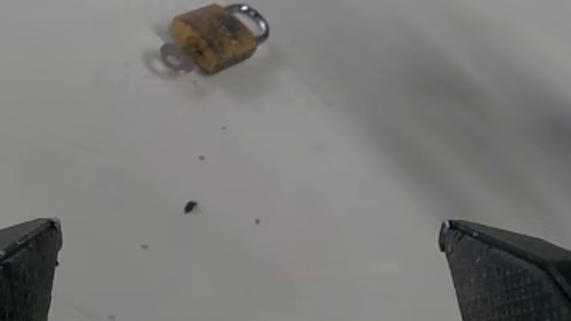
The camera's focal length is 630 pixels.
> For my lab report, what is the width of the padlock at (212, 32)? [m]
roughly 0.022m
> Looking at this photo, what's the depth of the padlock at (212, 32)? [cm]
roughly 19.7cm
